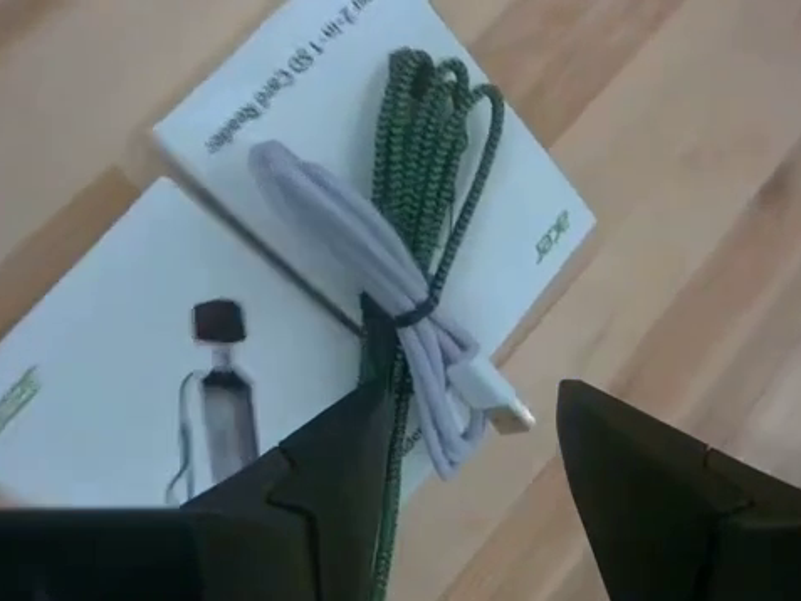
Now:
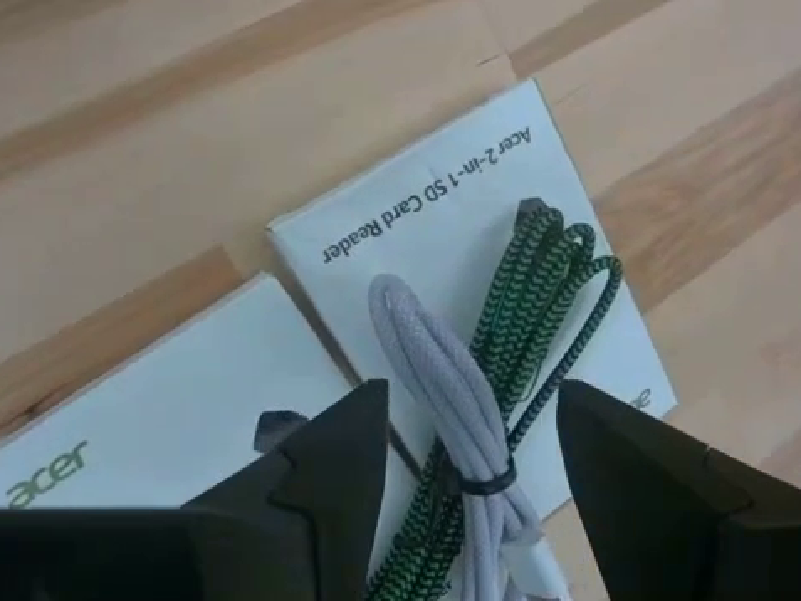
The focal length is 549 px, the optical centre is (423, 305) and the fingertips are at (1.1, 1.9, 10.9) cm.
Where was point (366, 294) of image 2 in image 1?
[248, 165]
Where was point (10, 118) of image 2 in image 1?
out of view
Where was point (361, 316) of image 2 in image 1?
[253, 190]
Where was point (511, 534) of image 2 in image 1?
[452, 358]
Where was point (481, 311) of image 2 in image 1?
[373, 163]
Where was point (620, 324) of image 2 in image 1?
[520, 154]
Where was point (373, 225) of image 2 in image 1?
[248, 108]
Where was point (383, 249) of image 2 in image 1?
[265, 128]
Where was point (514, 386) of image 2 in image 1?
[422, 227]
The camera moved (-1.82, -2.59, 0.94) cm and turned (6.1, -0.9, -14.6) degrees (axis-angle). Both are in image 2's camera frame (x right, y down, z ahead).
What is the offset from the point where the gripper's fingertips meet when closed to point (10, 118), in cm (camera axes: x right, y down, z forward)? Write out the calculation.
In image 1: out of view, so can't triangulate
Depth by eye ≈ 12.4 cm
Right of the camera ≈ -9.5 cm
Down from the camera ≈ -4.3 cm
Offset = (right, down, depth) − fingertips = (-9.5, -4.3, 12.4) − (1.1, 1.9, 10.9) = (-10.6, -6.2, 1.5) cm
Between the fingers? no
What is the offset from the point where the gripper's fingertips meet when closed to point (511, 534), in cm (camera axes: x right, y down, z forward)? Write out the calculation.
In image 1: (452, 358)
Lens distortion: small
Without the rotation = (452, 358) rotated by (-6.1, 0.9, 14.6) degrees = (439, 424)
Parallax in y = 424 − 534 = -110 px
Pixels from centre = 424 − 305 = 119 px
Depth = (focal length × move down − pixels from centre × move ahead) ÷ parallax = (549 × (-2.59) − 119 × 0.94) ÷ (-110) = (-1421.91 − 111.86) ÷ (-110) = -1533.77 ÷ (-110) = 13.9 cm
Right of the camera = (x − centre x) × depth ÷ focal length = (511 − 423) × 13.9 ÷ 549 = 2.2 cm
Down from the camera = (y − centre y) × depth ÷ focal length = (534 − 305) × 13.9 ÷ 549 = 5.8 cm
Offset = (right, down, depth) − fingertips = (2.2, 5.8, 13.9) − (1.1, 1.9, 10.9) = (1.1, 3.9, 3.0) cm
Between the fingers? no
